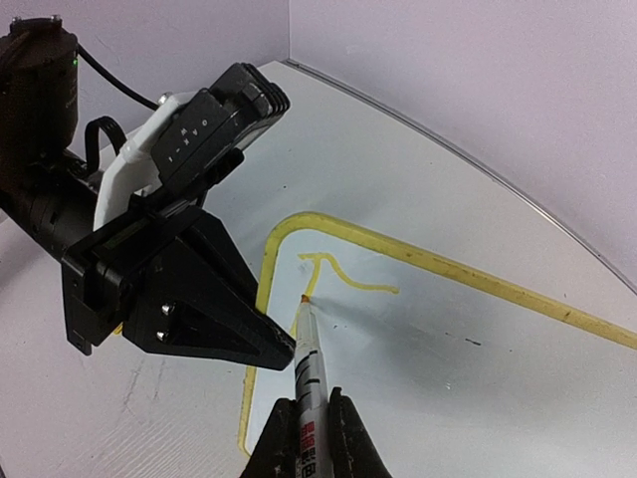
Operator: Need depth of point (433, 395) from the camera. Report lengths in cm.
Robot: 14.6 cm
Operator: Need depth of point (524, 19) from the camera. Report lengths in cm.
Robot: 31.3 cm
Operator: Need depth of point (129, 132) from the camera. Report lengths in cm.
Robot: 51.0 cm
